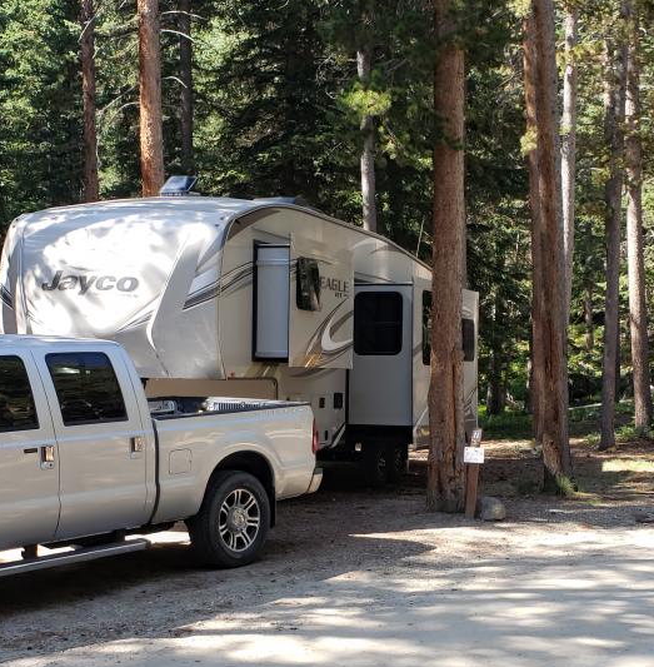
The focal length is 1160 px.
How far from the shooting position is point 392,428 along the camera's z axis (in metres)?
16.8

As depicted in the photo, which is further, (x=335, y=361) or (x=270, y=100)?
(x=270, y=100)

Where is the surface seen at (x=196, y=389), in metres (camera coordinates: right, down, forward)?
(-1.54, 0.67, 13.78)

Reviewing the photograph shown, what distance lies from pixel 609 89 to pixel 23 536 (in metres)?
19.6

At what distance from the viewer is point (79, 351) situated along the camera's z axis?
30.0ft

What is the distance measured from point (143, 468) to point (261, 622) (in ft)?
6.13

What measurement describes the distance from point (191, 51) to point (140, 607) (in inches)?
1051

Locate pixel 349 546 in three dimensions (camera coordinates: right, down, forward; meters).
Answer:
(0.22, 2.12, 11.56)

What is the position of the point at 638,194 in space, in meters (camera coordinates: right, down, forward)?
(7.20, -3.21, 26.90)

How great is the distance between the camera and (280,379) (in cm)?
1457

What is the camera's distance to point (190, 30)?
34550 mm

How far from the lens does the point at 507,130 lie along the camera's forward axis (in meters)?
23.0

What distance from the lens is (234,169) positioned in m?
27.3

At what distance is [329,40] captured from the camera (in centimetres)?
1426

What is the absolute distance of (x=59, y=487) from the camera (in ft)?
28.1

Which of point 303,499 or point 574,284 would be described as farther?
point 574,284

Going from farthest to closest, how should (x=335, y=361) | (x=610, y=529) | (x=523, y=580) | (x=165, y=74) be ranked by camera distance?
(x=165, y=74) → (x=335, y=361) → (x=610, y=529) → (x=523, y=580)

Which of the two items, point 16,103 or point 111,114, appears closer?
point 111,114

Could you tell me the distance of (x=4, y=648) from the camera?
24.8 ft

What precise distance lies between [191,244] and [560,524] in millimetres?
5164

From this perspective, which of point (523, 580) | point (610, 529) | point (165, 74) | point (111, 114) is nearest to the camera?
point (523, 580)

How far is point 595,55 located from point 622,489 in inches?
361

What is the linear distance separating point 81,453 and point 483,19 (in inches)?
293
